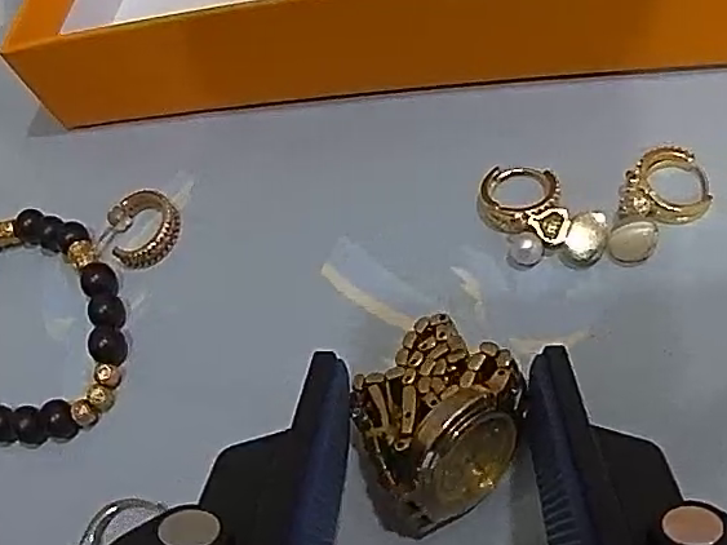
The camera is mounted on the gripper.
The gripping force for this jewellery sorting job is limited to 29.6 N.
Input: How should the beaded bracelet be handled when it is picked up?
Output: It should be lifted gently, without pulling hard on the beads, so that the string holding them is not strained.
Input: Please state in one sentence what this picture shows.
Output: The picture shows a gripper positioned around a gold watch on a pale surface, with other jewellery and an orange box nearby.
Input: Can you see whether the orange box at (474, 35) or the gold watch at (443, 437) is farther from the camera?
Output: The orange box.
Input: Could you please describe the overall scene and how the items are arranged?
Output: Several pieces of jewellery are spread out on a pale surface, with an orange box along the top edge. A gold watch sits between two dark gripper jaws at the bottom, a bracelet of dark and gold beads lies on the left, and gold earrings lie on both the left and the right. Part of a silver-coloured curved item is also visible near the lower left edge.
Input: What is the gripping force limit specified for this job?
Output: The gripping force limit specified for this job is 29.6 N.
